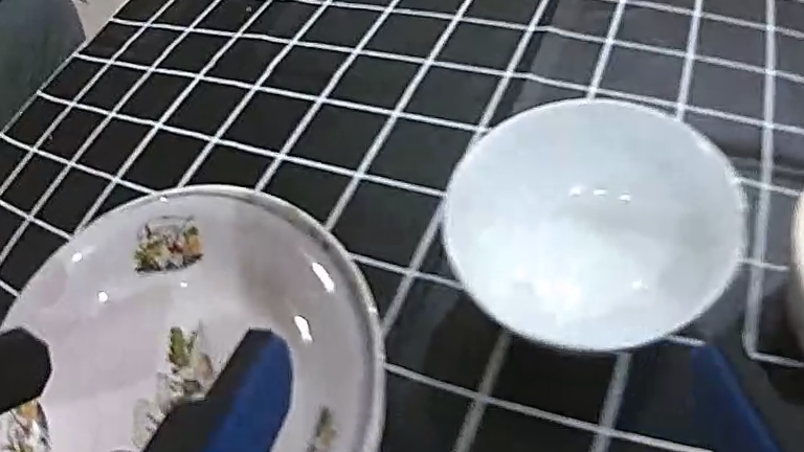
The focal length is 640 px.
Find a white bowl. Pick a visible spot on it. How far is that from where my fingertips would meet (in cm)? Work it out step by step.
Where the fingertips would meet: at (495, 345), depth ≈ 12.9 cm
White bowl: at (590, 221), depth ≈ 27.8 cm
Forward = object depth - fingertip depth = 27.8 - 12.9 = 14.9 cm
Right of the fingertips ≈ 4.3 cm
Down from the fingertips ≈ -1.4 cm
Total distance = √(forward² + right² + down²) = √(14.9² + 4.3² + (-1.4)²) = 15.6 cm
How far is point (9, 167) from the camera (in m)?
0.363
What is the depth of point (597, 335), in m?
0.237
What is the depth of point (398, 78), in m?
0.383
